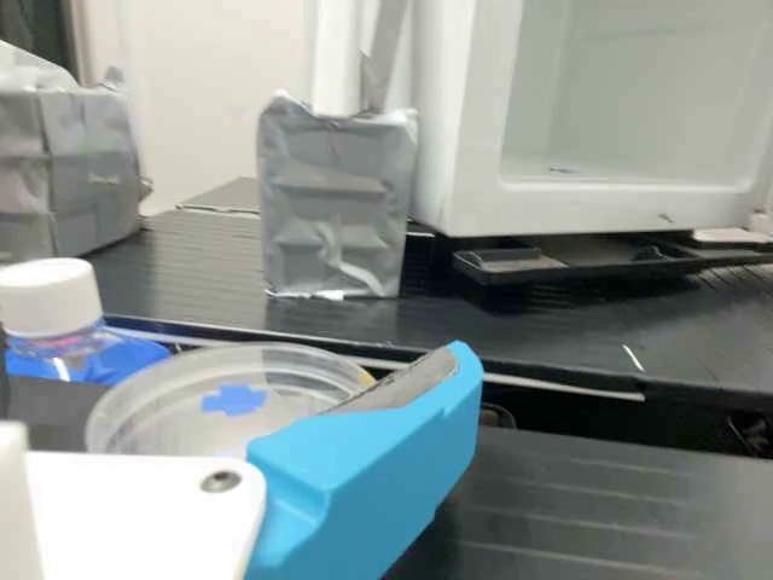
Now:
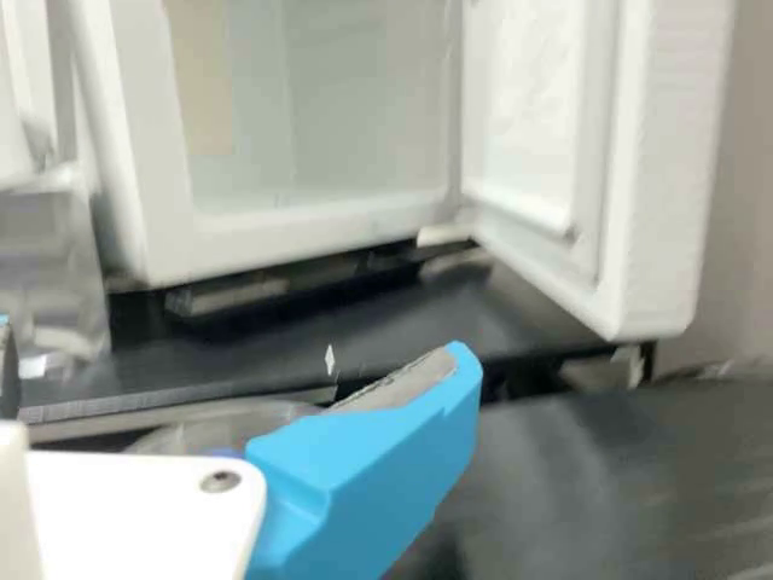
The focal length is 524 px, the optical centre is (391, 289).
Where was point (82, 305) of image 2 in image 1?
[385, 245]
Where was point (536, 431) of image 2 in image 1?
out of view
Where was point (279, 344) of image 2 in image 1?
[566, 326]
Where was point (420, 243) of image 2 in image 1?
[703, 242]
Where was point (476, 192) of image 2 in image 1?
out of view
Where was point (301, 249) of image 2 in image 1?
[583, 226]
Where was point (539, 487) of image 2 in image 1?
out of view
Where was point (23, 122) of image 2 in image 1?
[360, 58]
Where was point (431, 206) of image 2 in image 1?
[729, 200]
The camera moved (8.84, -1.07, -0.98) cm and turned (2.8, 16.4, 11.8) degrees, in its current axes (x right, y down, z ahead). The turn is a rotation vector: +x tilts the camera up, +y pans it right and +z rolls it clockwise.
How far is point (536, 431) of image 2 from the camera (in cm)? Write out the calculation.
Match in image 1: out of view, so can't triangulate
Depth by eye ≈ 21.7 cm
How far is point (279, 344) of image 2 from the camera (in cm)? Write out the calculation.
Match in image 1: (566, 326)
Lens distortion: small
Corrected for the turn = (566, 326) rotated by (-2.8, -16.4, -11.8) degrees = (417, 329)
Shift in x = 417 - 279 = 138 px
Pixels from centre = 417 - 391 = 26 px
Depth = (focal length * move right - pixels from centre * move ahead) / shift = (524 * 8.84 - 26 * (-0.98)) / 138 = (4632.16 - (-25.48)) / 138 = 4657.64 / 138 = 33.8 cm
